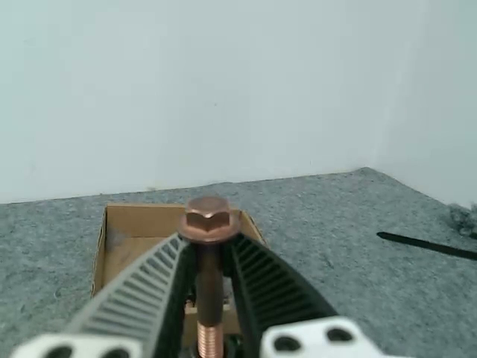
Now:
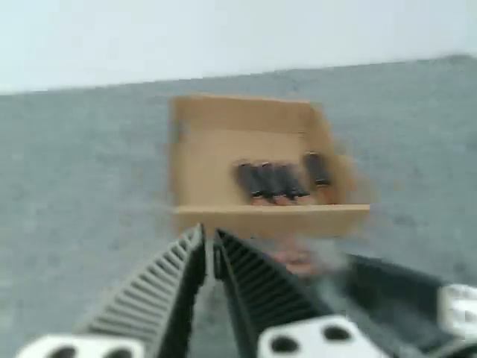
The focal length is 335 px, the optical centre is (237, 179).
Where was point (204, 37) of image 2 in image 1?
[147, 167]
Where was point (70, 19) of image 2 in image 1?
[16, 154]
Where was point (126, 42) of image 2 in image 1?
[71, 173]
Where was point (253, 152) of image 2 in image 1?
hidden
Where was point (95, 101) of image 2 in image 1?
[32, 228]
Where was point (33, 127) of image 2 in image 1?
out of view
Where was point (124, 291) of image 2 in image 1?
on the gripper
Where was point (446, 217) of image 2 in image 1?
[383, 316]
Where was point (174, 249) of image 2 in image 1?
on the gripper
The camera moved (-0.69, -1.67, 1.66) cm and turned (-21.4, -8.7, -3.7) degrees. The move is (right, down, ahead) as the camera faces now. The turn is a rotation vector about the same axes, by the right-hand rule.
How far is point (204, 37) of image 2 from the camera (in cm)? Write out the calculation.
Same point in image 1: (147, 167)
Lens distortion: small
Without the rotation = (147, 167) rotated by (21.4, 8.7, 3.7) degrees = (200, 31)
Parallax in y = 31 - 37 = -6 px, too small to triangulate
Estimated depth ~ 44.0 cm
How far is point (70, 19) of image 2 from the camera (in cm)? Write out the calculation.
Same point in image 1: (16, 154)
Lens distortion: small
Without the rotation = (16, 154) rotated by (21.4, 8.7, 3.7) degrees = (70, 13)
Parallax in y = 13 - 19 = -6 px, too small to triangulate
Estimated depth ~ 36.2 cm
